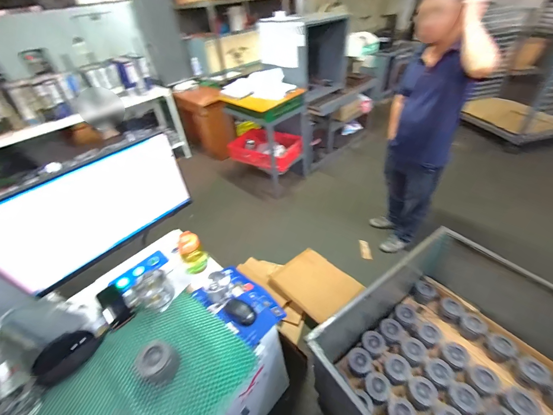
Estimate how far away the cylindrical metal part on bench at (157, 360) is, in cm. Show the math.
Opposite edges: (134, 362), (179, 362)
Actual size ~ 12.4 cm
Size in the image = 179 - 134 = 45 px
Focal length ~ 250 px
Depth = focal length * actual size / size in the image = 250 * 12.4 / 45 = 68.9 cm
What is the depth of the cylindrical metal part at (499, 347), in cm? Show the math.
Opposite edges: (485, 347), (517, 347)
Actual size ~ 12.8 cm
Size in the image = 517 - 485 = 32 px
Depth = focal length * actual size / size in the image = 250 * 12.8 / 32 = 100.0 cm
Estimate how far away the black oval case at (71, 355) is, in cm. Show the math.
Opposite edges: (39, 385), (101, 336)
Actual size ~ 23.0 cm
Size in the image = sqrt((101 - 39)**2 + (385 - 336)**2) = 79 px
Depth = focal length * actual size / size in the image = 250 * 23.0 / 79 = 72.8 cm
